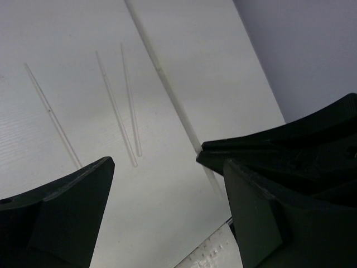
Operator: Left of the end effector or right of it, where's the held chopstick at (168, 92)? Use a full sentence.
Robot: For alignment with the held chopstick at (168, 92), the direction of travel is left.
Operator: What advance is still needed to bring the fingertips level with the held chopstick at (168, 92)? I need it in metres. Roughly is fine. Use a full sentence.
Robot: The remaining forward travel before the fingers are even with the held chopstick at (168, 92) is 0.30 m.
